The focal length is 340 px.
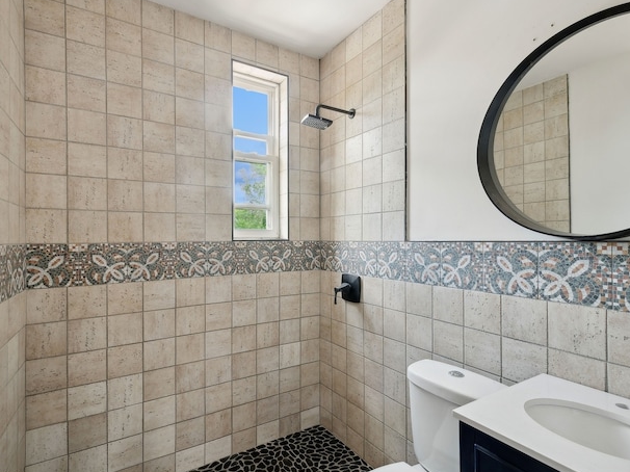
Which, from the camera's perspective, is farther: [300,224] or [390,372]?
[300,224]

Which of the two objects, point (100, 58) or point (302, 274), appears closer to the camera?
point (100, 58)

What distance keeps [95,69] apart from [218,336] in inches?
61.4

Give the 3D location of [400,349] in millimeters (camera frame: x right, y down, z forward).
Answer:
(443, 590, 1748)

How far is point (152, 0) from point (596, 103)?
6.84 ft

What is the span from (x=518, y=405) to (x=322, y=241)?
60.9 inches

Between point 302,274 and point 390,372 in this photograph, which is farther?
point 302,274

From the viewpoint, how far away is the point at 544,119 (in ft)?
3.95

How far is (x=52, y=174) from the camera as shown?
1.57m

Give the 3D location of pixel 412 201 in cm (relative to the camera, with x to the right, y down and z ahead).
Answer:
(49, -18, 171)

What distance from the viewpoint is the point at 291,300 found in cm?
224

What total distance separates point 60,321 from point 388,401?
5.57ft

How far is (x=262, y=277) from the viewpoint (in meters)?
2.13

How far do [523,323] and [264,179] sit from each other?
169 centimetres

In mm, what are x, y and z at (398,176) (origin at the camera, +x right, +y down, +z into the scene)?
(441, -315, 1782)

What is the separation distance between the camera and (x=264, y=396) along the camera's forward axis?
2.13 meters

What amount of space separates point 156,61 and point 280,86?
811 mm

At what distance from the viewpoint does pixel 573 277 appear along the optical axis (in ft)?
3.72

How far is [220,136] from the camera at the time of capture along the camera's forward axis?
6.56ft

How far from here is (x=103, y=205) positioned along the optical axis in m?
1.68

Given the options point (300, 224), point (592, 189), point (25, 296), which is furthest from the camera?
point (300, 224)

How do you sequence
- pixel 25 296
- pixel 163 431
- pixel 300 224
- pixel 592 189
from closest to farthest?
pixel 592 189, pixel 25 296, pixel 163 431, pixel 300 224

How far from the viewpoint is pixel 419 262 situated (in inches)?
65.3
